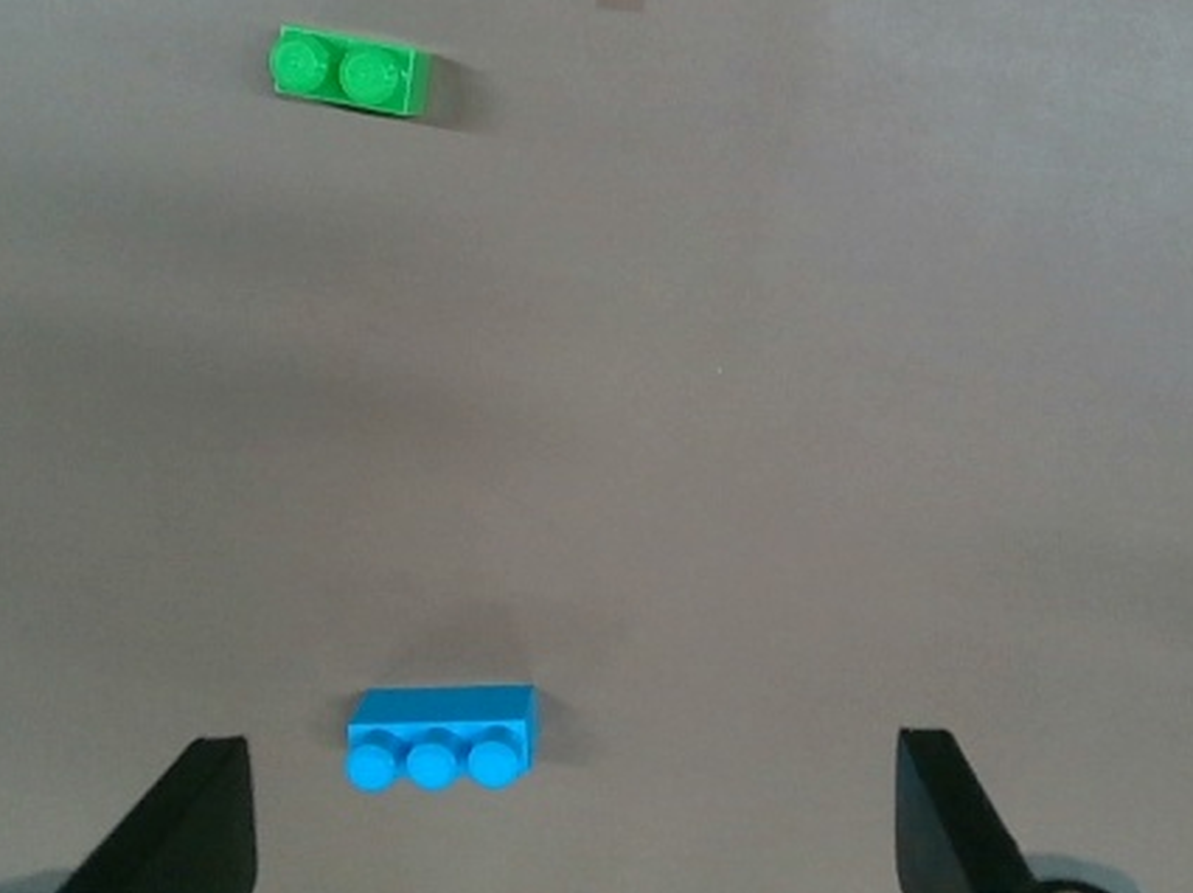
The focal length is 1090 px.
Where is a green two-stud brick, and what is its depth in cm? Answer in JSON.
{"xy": [318, 63], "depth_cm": 49.1}
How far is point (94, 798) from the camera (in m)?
0.626
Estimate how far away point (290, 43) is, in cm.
49.1
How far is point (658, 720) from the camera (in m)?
0.610
